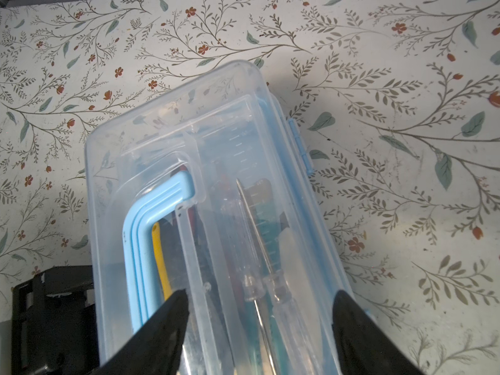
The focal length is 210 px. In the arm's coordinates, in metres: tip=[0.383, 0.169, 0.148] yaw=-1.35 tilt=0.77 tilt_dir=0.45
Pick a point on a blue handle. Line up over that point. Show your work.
Blue handle: pixel (146, 227)
Spot straight below the gripper: (285, 270)
Offset right in the picture ~ -0.075 m
Offset up in the picture ~ 0.034 m
Picture right, in the arm's axes = (cos(yaw), sin(yaw)) = (cos(-1.35), sin(-1.35)) = (0.219, -0.976)
Picture up, in the arm's axes = (-sin(yaw), cos(yaw)) = (0.976, 0.219)
Move = offset right * picture right + offset up * picture up = -0.075 * (0.219, -0.976) + 0.034 * (0.976, 0.219) = (0.017, 0.081) m
Goal = tip + move = (0.383, 0.169) + (0.017, 0.081) = (0.400, 0.250) m
Length of the move = sqrt(0.017**2 + 0.081**2) = 0.083 m
Lined up before the move (within 0.02 m)? 0.083 >= 0.02, so no
